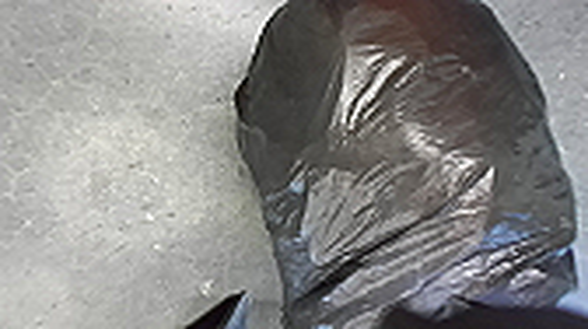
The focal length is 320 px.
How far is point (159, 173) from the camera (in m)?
0.363
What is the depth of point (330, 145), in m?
0.203
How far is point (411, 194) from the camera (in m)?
0.194
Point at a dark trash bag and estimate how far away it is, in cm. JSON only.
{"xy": [400, 148], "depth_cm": 19.5}
